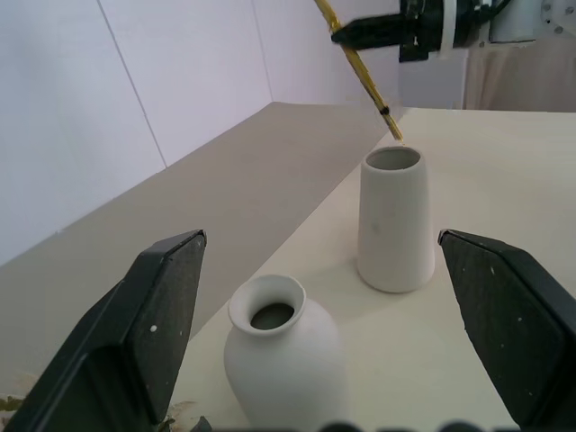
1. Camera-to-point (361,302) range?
0.369 meters.
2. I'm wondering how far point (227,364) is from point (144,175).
roughly 0.597 meters
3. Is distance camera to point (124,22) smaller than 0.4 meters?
No
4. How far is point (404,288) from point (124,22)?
I get 0.664 meters.
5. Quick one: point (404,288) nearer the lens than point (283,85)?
Yes
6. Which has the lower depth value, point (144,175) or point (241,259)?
Point (241,259) is closer.
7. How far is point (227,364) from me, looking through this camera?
Roughly 0.219 meters.
